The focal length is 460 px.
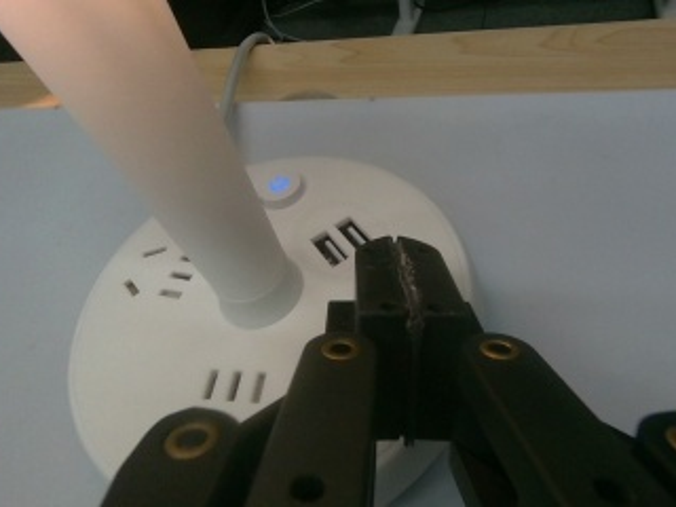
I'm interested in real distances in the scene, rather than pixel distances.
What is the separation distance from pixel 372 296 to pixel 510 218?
10.5 centimetres

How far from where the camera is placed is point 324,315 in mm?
121

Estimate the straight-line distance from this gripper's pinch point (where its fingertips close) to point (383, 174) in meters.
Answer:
0.051

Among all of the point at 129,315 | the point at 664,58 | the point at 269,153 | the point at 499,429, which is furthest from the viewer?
the point at 664,58

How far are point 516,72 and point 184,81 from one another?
0.764 feet

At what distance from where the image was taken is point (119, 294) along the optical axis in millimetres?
140

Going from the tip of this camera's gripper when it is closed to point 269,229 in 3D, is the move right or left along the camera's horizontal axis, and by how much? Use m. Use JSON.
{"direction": "left", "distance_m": 0.028}

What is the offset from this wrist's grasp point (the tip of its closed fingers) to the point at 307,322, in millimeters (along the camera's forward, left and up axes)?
(9, 19, -12)

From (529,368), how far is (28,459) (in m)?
0.157

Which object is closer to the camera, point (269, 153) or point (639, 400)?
point (639, 400)

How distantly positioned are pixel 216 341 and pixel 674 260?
0.474ft

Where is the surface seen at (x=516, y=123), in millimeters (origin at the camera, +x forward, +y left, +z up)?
(199, -78, 57)

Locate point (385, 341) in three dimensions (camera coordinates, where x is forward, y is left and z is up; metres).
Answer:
(0.077, -0.008, -0.015)

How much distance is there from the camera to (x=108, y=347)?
0.424 feet

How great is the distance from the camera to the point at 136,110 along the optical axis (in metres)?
0.073

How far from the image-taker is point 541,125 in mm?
195

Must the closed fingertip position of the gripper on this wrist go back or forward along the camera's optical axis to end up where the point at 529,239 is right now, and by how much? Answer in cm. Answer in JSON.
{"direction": "forward", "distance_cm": 4.9}

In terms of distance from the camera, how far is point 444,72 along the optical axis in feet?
0.888

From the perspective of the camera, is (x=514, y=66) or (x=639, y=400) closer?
(x=639, y=400)

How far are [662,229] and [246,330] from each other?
0.141 meters

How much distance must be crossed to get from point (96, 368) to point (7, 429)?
0.059 m

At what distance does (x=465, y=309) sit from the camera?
78mm

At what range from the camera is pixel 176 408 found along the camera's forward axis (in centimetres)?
11.4

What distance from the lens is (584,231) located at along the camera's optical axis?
15.8cm

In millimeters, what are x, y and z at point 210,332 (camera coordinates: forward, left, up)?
(125, 35, -22)

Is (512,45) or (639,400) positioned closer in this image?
(639,400)

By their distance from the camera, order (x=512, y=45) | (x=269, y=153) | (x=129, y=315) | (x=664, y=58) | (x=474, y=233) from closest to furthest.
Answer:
(x=129, y=315), (x=474, y=233), (x=269, y=153), (x=664, y=58), (x=512, y=45)
